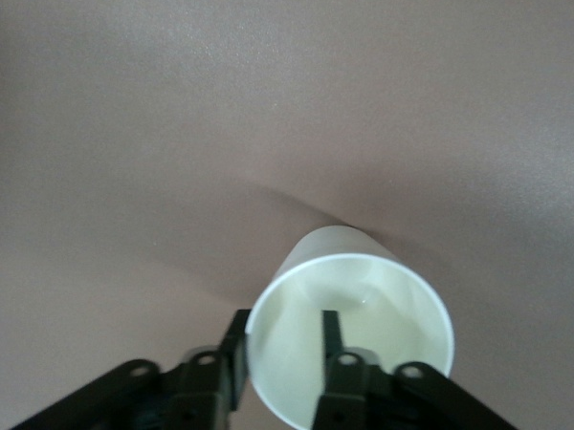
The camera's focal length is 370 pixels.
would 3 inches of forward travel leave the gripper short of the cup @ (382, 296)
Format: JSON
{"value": false}
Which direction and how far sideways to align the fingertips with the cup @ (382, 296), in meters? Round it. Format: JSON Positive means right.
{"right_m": 0.05}
